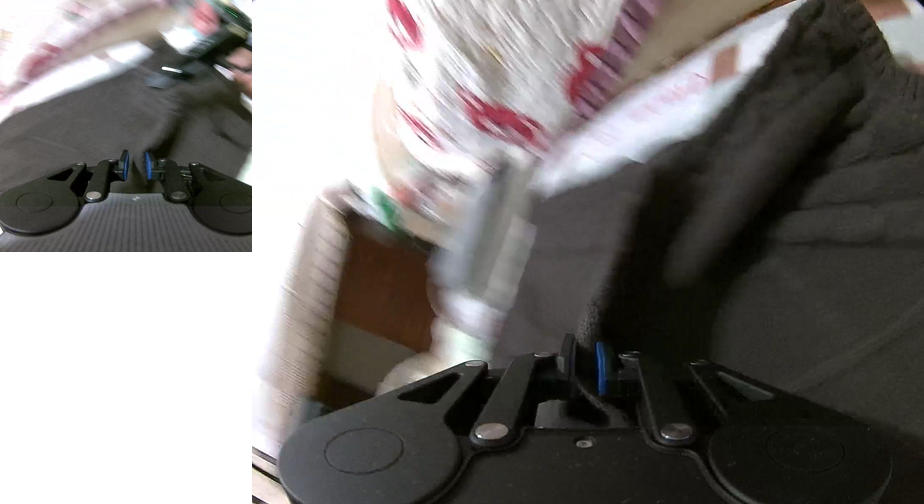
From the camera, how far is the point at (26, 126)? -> roughly 33.7 cm
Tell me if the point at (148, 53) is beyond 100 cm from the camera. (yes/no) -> no
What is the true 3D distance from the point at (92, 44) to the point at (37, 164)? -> roughly 44.3 cm
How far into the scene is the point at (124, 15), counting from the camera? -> roughly 41.4 cm
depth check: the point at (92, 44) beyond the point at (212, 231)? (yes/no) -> yes
